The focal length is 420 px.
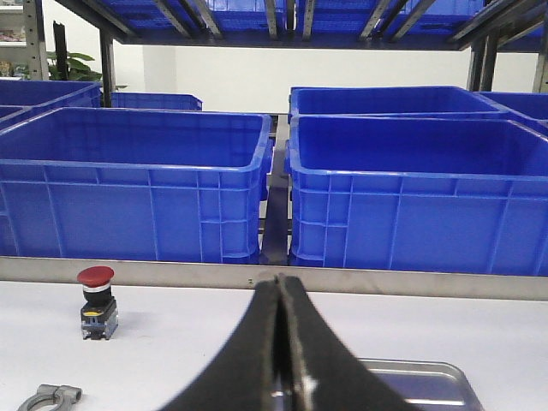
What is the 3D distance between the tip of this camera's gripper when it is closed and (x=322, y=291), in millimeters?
499

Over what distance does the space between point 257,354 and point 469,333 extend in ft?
1.676

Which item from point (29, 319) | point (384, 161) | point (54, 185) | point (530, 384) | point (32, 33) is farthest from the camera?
point (32, 33)

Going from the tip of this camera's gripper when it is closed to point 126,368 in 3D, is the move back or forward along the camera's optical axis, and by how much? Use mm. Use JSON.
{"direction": "forward", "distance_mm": 318}

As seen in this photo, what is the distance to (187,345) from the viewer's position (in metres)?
0.473

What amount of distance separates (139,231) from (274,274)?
0.198 meters

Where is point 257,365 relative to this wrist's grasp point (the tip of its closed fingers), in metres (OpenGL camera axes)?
(-0.005, 0.002, 0.043)

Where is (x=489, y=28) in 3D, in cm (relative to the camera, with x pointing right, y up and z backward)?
(99.7, 76.5, -194.7)

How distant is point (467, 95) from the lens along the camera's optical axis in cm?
100.1

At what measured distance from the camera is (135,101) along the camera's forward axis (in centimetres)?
222.7

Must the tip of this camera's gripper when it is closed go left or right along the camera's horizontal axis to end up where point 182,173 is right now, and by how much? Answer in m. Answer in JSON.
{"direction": "left", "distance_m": 0.119}

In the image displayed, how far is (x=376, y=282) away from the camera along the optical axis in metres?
0.591

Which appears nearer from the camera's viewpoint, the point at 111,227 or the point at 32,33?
the point at 111,227

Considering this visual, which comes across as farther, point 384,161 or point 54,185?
point 384,161

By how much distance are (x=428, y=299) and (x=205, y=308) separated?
30.4 centimetres

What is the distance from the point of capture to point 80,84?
1134mm

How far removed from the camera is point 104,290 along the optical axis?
1.547 feet

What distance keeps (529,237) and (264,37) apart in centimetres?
208.1

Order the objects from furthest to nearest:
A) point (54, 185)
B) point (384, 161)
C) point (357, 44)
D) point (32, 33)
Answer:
point (357, 44) → point (32, 33) → point (384, 161) → point (54, 185)

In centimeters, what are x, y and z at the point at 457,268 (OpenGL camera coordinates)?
(25.9, -10.1, -59.0)

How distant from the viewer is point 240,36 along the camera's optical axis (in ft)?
7.819

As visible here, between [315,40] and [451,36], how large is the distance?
0.721 meters

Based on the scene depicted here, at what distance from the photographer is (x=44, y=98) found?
1.145 m

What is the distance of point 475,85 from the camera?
216.3cm

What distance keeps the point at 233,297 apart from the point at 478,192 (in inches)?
13.71

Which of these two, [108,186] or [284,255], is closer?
[108,186]

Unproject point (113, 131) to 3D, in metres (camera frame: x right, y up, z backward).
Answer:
(-0.317, 0.129, -0.850)
